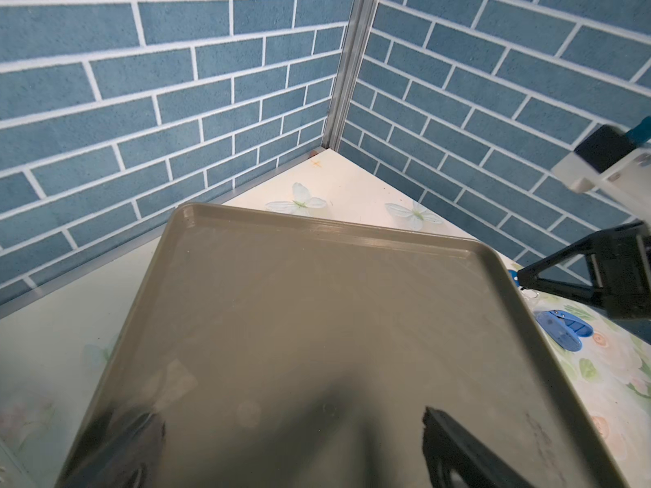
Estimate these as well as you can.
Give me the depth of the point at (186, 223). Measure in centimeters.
roughly 14.7 cm

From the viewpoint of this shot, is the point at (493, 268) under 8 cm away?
no

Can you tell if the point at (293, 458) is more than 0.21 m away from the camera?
no

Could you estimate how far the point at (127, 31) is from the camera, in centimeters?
roughly 26.6 cm

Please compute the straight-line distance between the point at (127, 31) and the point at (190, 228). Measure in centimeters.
roughly 25.9 cm

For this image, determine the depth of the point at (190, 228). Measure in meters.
roughly 0.146 m

